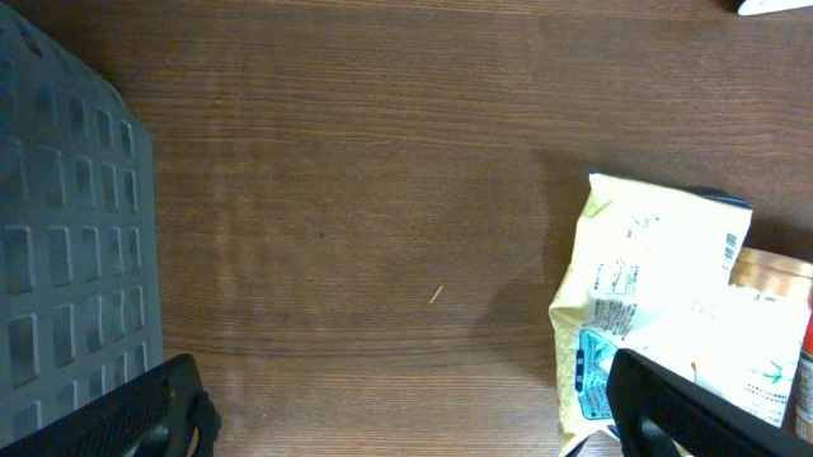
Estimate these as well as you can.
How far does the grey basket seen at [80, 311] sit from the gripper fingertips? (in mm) ~212 mm.
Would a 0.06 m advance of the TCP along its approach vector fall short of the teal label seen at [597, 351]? Yes.
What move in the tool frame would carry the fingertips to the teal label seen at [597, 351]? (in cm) 12.5 cm right, then 11.9 cm down, then 13.7 cm forward.
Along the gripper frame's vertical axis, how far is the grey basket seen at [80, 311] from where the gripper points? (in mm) 62 mm down.
